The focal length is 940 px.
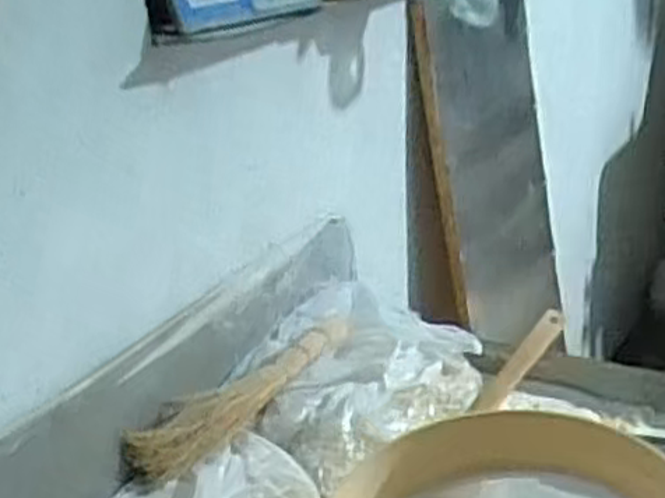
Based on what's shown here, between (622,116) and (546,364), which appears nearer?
(546,364)

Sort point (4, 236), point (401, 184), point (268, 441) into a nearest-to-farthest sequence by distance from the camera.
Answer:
point (4, 236), point (268, 441), point (401, 184)

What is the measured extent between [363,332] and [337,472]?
0.607 ft

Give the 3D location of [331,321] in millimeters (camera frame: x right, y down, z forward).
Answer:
(-1, 79, 1010)

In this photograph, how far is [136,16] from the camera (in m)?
0.797

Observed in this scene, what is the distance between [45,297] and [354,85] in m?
0.530

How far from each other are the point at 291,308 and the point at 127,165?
279mm

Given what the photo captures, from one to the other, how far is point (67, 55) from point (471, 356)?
1.731 ft

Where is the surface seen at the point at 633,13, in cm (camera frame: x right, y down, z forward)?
(57.7, -45.3, 191.3)

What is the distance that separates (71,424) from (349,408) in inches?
11.00

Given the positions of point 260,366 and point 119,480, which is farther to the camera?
point 260,366

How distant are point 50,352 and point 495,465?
0.386 metres

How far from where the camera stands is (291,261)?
1025 mm

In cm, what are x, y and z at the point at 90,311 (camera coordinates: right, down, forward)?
(-20.5, 5.3, 77.3)

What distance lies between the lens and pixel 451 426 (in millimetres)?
778

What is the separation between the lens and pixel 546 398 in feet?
3.312

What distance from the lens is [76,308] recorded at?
29.92 inches

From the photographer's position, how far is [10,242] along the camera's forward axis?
70.8cm

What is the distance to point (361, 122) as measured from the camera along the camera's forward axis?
3.892ft

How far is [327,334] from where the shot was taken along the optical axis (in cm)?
99.5

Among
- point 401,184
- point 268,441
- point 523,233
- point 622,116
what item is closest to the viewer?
point 268,441

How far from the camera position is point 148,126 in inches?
32.52

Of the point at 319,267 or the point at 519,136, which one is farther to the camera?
the point at 519,136
